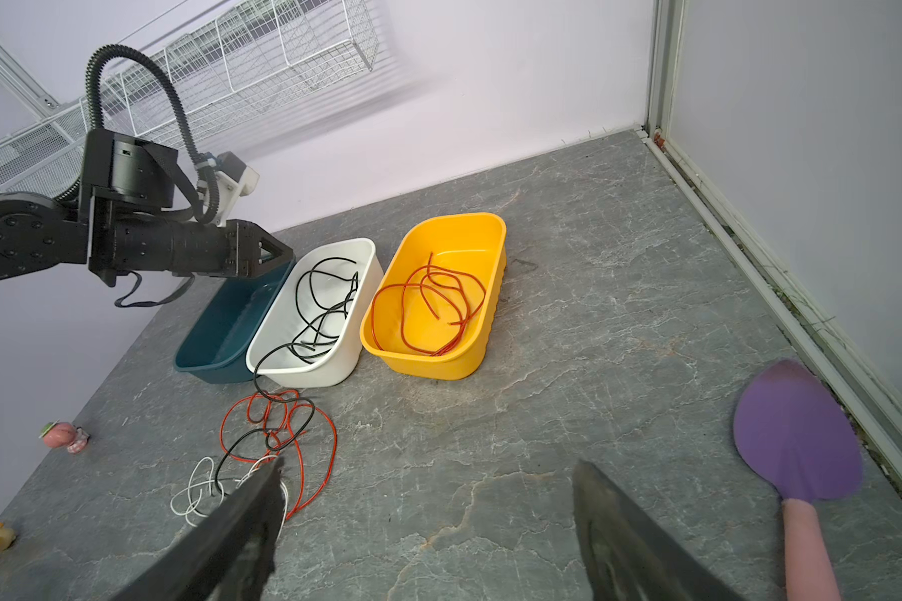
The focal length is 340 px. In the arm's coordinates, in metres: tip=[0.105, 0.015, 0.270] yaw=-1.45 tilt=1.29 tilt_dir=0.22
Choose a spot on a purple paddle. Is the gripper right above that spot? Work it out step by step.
Purple paddle: pixel (797, 443)
Going straight down, the gripper lands at: (537, 598)
Error right in the image ≈ 0.221 m
Error up in the image ≈ 0.076 m
Image right, in the arm's axes = (cos(yaw), sin(yaw)) = (cos(-1.45), sin(-1.45)) = (0.121, -0.993)
Image up, in the arm's axes = (-sin(yaw), cos(yaw)) = (0.993, 0.121)
Move = error right · image right + error up · image up = 0.221 · (0.121, -0.993) + 0.076 · (0.993, 0.121) = (0.102, -0.210) m
Target = tip + move = (0.105, 0.015) + (0.102, -0.210) = (0.207, -0.195) m
Length of the move = √(0.102² + (-0.210)²) = 0.233 m
Lined up (within 0.02 m)? 0.233 ≥ 0.02, so no
